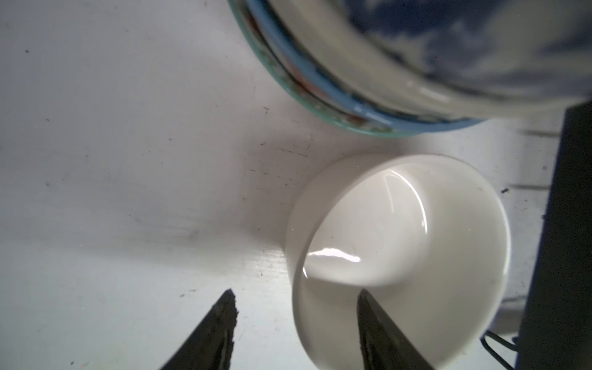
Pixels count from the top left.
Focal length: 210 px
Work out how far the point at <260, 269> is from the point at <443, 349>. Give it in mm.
Somewhere around 110 millimeters.

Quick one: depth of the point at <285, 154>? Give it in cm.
Approximately 12.5 centimeters.

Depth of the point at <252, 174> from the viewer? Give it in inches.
Looks like 4.8 inches.

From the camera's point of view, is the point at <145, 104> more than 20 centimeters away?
No

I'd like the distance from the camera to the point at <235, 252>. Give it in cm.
That's 12.9 centimeters.

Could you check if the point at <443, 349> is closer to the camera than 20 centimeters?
Yes

